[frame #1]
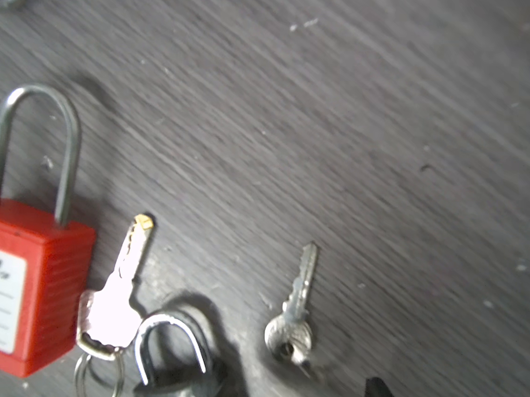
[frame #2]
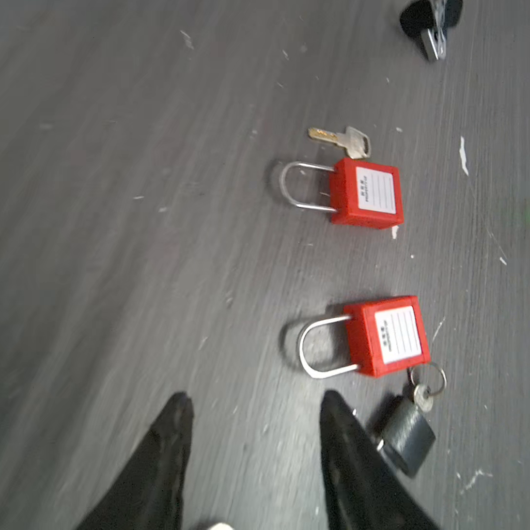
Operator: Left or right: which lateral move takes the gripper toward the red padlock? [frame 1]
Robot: left
